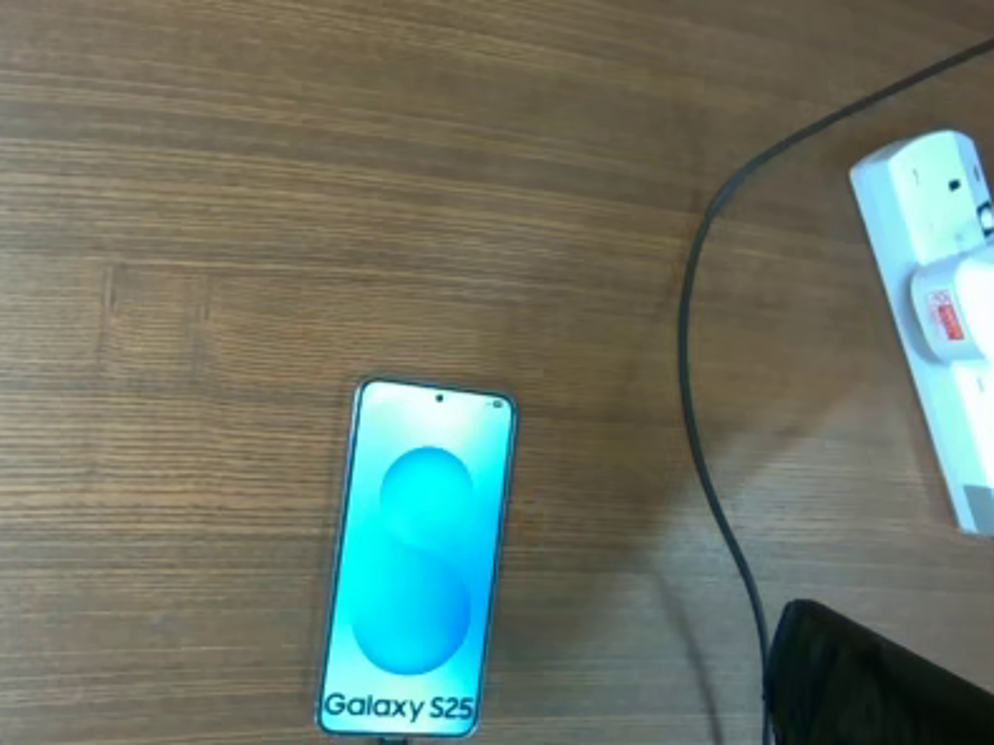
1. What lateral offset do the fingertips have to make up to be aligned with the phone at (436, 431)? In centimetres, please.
right by 2.2 cm
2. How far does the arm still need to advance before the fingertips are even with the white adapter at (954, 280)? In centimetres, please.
around 27.4 cm
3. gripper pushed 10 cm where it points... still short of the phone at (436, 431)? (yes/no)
yes
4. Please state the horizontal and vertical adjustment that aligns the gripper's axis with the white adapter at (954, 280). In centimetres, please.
right by 25.9 cm, down by 5.9 cm
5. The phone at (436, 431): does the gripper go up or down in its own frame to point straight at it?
down
